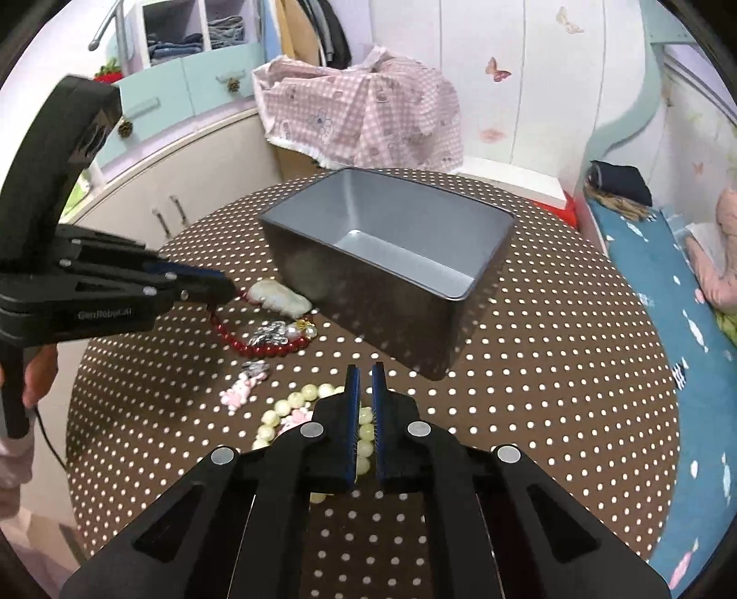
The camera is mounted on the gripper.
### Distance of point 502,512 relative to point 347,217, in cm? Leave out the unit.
23

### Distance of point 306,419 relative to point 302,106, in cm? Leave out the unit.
94

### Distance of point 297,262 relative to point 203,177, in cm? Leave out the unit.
81

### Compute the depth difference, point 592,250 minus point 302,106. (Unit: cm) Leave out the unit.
-51

